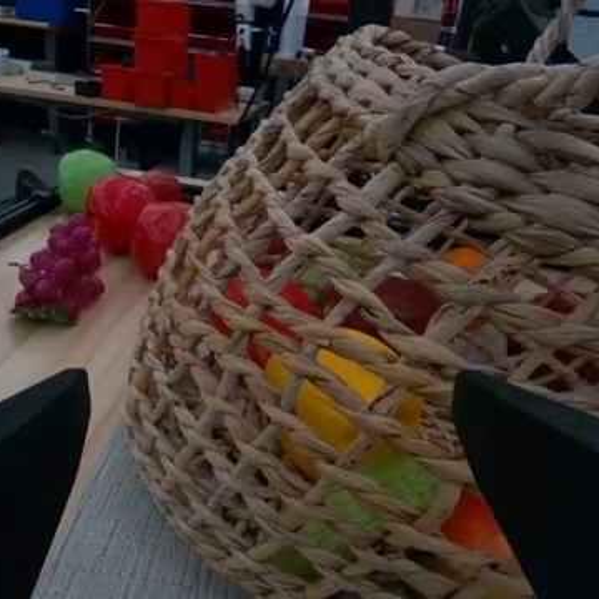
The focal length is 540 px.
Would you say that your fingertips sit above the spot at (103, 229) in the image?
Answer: no
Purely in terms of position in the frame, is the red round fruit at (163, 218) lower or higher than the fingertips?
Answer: higher
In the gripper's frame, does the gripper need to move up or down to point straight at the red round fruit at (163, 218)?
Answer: down
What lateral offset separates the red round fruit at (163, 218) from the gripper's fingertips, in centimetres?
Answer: 7.9 centimetres to the left
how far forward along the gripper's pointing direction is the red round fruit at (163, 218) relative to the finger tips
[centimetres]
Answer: 43.1 centimetres
